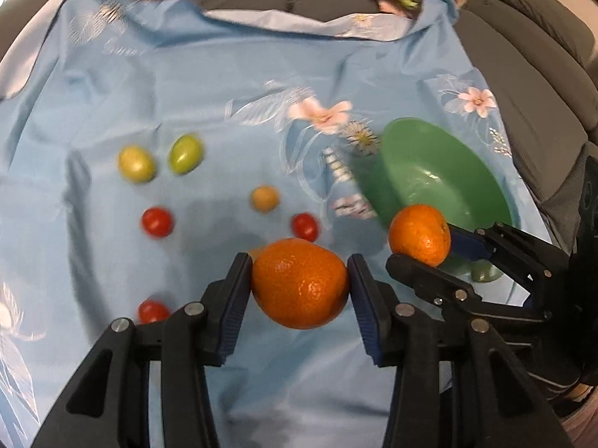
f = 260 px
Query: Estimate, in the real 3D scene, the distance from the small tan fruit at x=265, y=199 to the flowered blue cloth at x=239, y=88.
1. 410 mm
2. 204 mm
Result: 2.
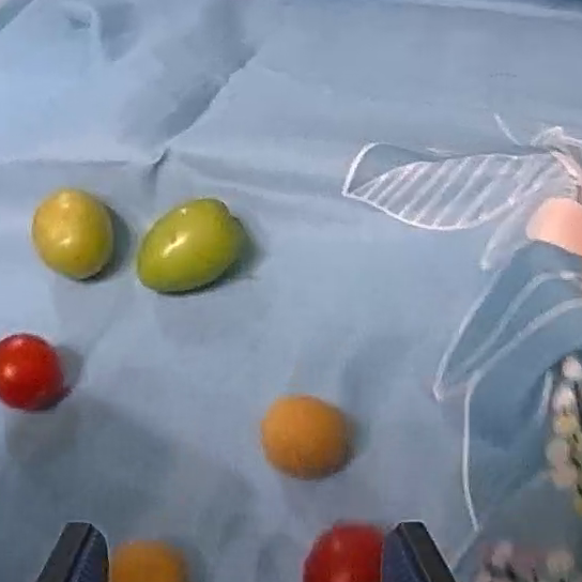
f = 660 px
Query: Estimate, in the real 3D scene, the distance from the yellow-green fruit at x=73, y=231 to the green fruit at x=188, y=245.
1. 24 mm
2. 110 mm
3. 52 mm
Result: 3.
